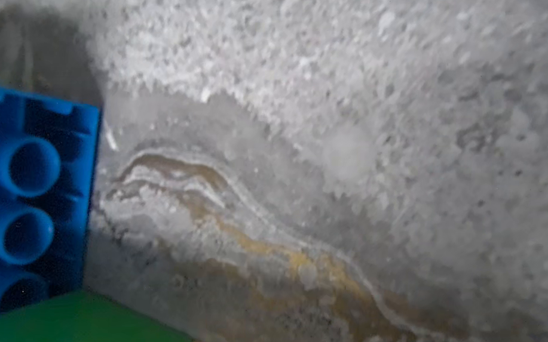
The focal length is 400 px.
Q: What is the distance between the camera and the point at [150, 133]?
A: About 4.5 inches.
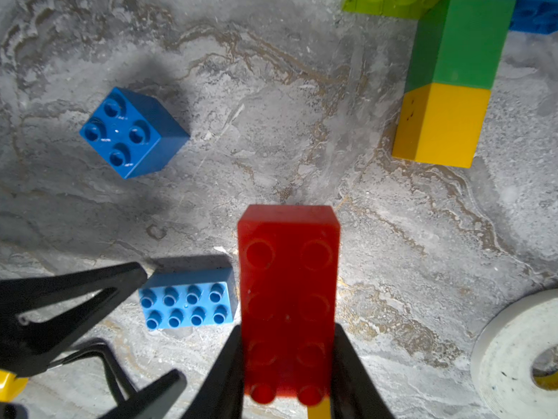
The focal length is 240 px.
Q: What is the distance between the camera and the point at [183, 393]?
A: About 8.3 inches.
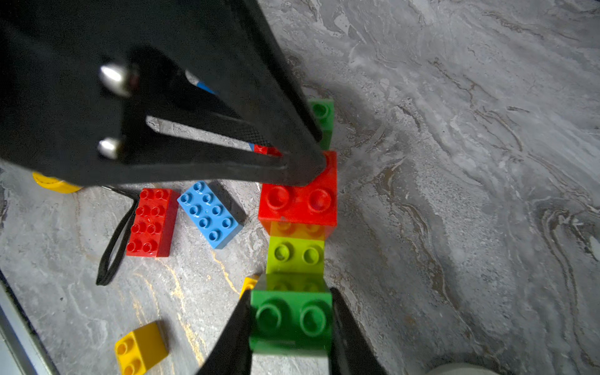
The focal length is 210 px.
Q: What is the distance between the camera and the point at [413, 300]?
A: About 7.6 inches.
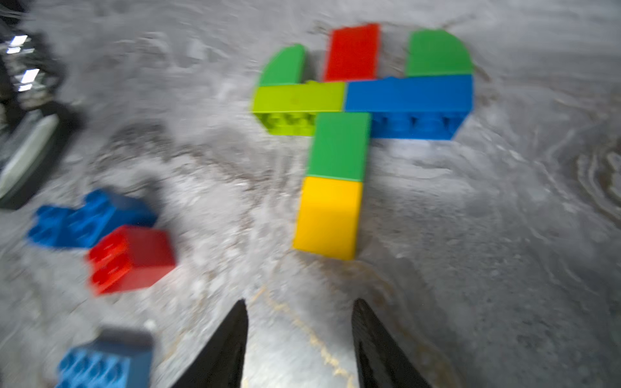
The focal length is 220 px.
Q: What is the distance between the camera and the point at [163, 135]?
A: About 8.5 inches.
